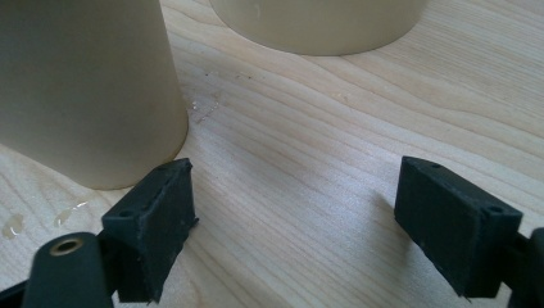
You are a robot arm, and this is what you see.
Estimate depth: the surface at (190, 184).
A) 3.4 inches
B) 11.0 inches
C) 6.2 inches
D) 19.7 inches
A) 3.4 inches
Estimate depth: the cup located at (84, 90).
A) 1.2 inches
B) 2.6 inches
B) 2.6 inches
Estimate depth: the surface at (205, 234).
A) 1.5 inches
B) 2.4 inches
C) 3.9 inches
C) 3.9 inches
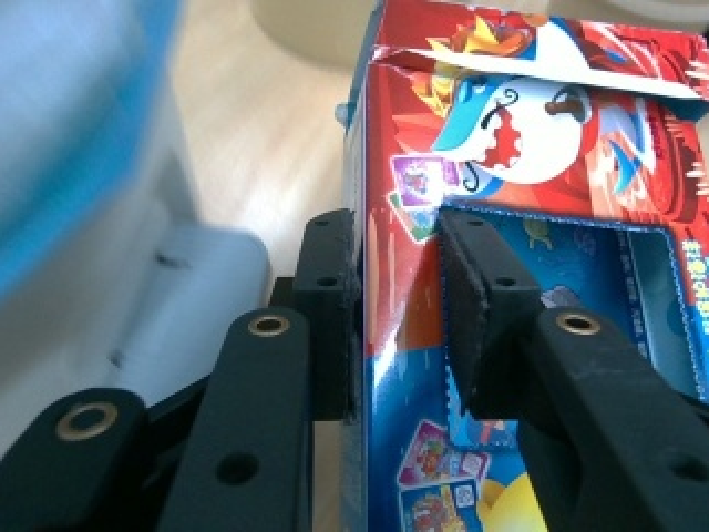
Estimate depth: the white bin located at (12, 167).
A) 1.4 inches
B) 2.1 inches
B) 2.1 inches
Estimate depth: the red carton located at (559, 167).
A) 1.2 inches
B) 1.8 inches
C) 3.9 inches
D) 2.6 inches
C) 3.9 inches
Estimate depth: the surface at (222, 162).
A) 9.2 inches
B) 1.5 inches
C) 5.0 inches
D) 2.7 inches
A) 9.2 inches
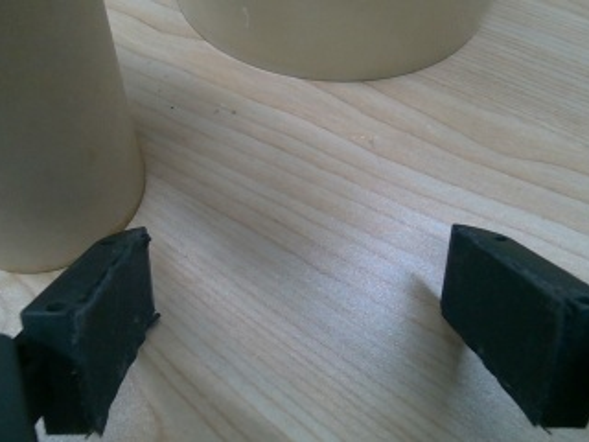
Estimate depth: the surface at (494, 83).
A) 5.9 inches
B) 4.0 inches
C) 8.8 inches
A) 5.9 inches
Estimate depth: the surface at (394, 387).
A) 3.8 inches
B) 6.3 inches
A) 3.8 inches
Estimate depth: the surface at (126, 78).
A) 3.4 inches
B) 15.0 inches
C) 5.5 inches
D) 9.1 inches
C) 5.5 inches
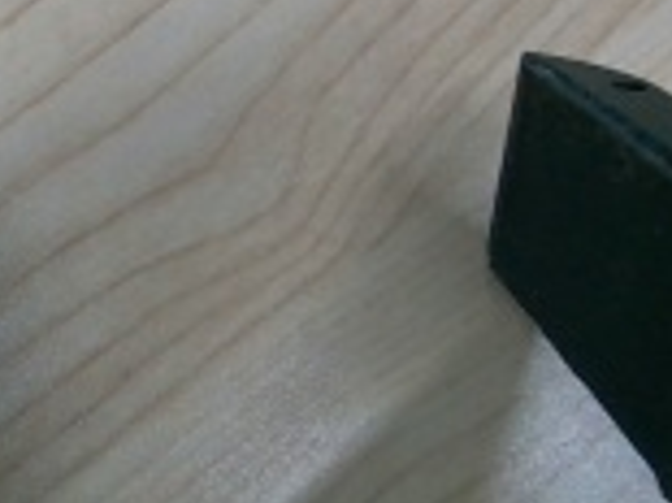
Estimate depth: the surface at (548, 114).
A) 7.2 inches
B) 3.5 inches
C) 0.8 inches
D) 1.7 inches
B) 3.5 inches
Estimate depth: the surface at (88, 58).
A) 8.3 inches
B) 4.3 inches
C) 2.3 inches
D) 15.9 inches
B) 4.3 inches
Estimate depth: the surface at (19, 370).
A) 2.2 inches
B) 6.7 inches
C) 11.7 inches
D) 3.8 inches
D) 3.8 inches
